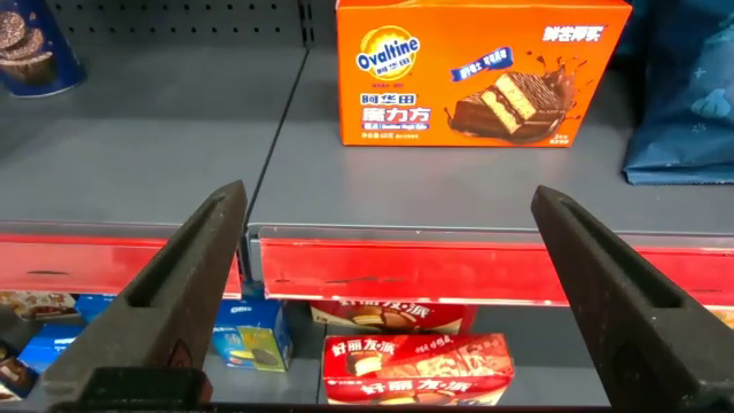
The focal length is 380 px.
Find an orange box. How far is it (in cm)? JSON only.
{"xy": [476, 75], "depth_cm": 25.3}
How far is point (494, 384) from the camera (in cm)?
48.5
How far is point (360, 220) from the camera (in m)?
0.237
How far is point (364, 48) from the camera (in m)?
0.243
